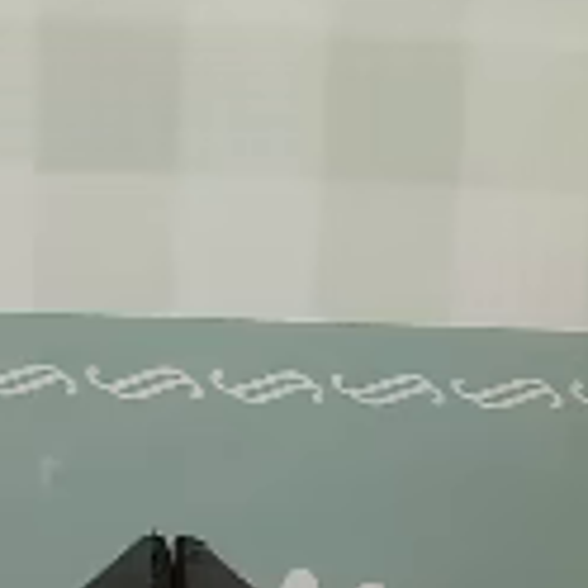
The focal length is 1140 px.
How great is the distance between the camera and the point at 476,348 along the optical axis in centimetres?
34.1

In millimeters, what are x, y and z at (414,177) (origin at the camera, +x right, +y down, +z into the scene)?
(34, -33, 334)

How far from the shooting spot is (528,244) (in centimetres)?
34.1

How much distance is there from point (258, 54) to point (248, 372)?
0.09 metres

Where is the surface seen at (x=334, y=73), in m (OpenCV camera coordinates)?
(0.011, -0.061, 0.329)

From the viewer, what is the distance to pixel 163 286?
0.32 meters

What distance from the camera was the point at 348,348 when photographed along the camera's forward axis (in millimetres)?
334

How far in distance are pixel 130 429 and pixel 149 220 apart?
0.06 metres

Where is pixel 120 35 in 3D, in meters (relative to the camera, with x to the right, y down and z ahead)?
(-0.048, -0.071, 0.318)

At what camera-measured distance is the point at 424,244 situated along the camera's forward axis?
336mm

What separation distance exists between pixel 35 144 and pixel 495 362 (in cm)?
14.7

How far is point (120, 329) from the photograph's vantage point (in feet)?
1.06

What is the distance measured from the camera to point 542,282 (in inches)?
13.49

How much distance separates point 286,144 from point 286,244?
2.8 centimetres

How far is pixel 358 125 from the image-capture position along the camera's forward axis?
0.33 metres

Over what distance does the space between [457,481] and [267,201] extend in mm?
100

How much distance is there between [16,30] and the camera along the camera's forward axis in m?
0.31

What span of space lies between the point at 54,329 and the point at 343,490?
0.10 m
